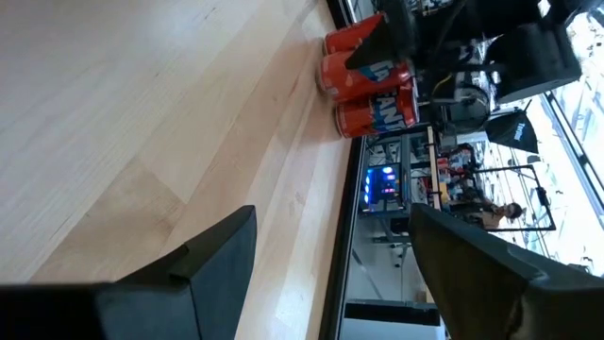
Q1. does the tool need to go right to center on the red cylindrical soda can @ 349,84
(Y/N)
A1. Y

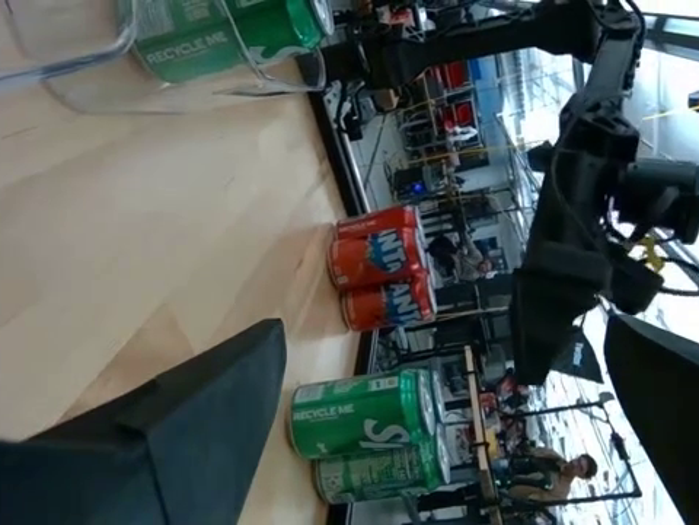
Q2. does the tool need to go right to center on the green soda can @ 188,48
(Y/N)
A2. N

